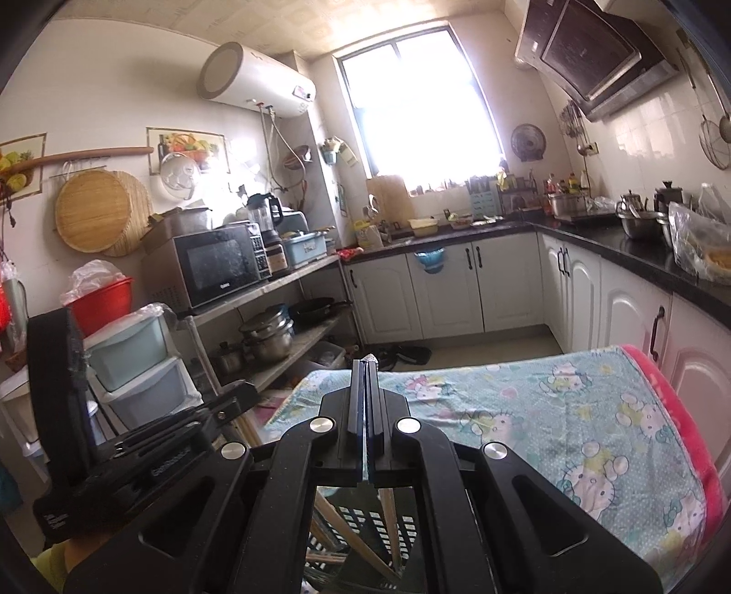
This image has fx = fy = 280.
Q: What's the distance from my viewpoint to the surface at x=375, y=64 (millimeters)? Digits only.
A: 1898
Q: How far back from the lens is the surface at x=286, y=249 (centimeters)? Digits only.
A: 141.4
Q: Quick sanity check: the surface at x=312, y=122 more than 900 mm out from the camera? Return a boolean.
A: True
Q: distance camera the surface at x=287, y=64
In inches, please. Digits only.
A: 68.0
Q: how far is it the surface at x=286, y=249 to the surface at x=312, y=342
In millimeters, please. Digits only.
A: 503
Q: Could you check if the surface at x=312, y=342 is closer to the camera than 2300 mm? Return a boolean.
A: True
